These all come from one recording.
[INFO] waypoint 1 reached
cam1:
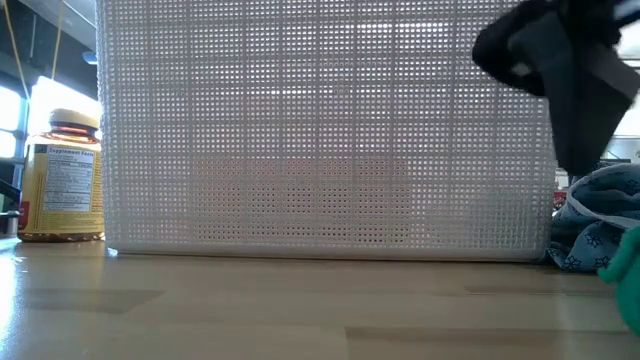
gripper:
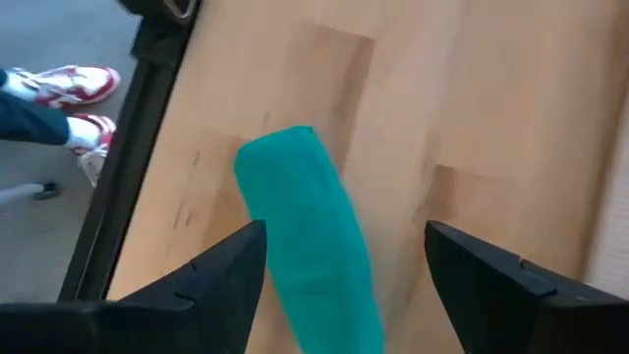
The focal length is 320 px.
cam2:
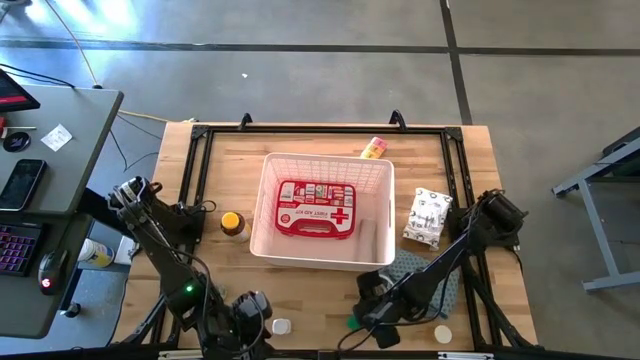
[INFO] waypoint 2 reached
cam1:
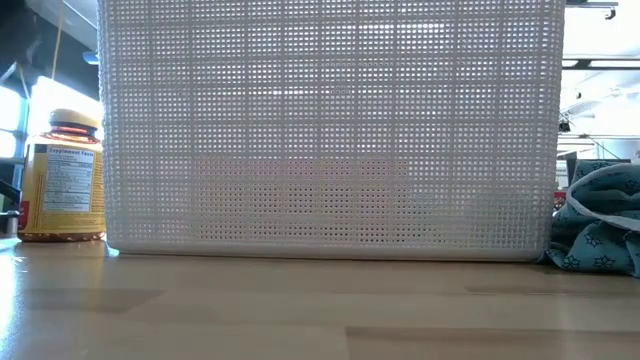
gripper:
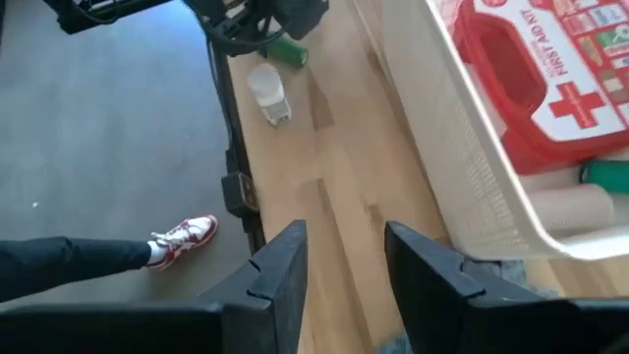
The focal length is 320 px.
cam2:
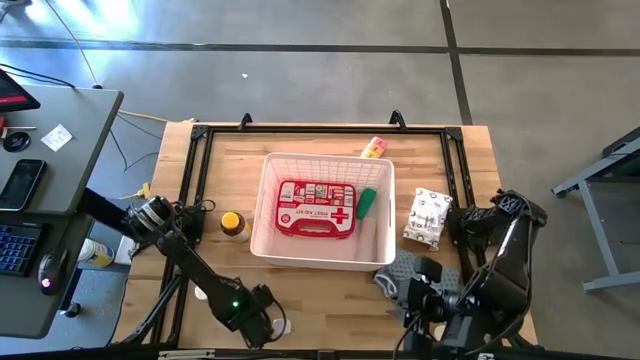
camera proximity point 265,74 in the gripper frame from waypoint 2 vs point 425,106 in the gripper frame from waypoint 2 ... point 425,106 in the gripper frame from waypoint 2
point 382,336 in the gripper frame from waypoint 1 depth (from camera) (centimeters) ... 14.4
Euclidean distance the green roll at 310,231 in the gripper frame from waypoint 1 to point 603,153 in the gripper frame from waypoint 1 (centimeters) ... 15.7
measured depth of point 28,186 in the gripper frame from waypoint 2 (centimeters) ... 148.7
